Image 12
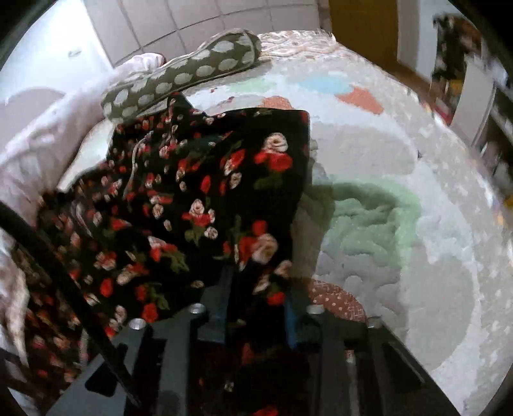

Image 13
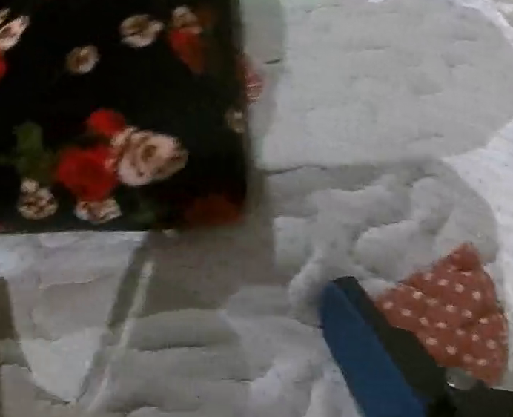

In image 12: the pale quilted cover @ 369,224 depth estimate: 0.131 m
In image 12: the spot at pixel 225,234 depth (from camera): 0.128 m
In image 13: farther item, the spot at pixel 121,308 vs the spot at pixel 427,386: the spot at pixel 121,308
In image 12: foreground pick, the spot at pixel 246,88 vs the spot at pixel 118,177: the spot at pixel 118,177
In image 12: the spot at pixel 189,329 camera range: 0.064 m
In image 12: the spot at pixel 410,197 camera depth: 0.131 m
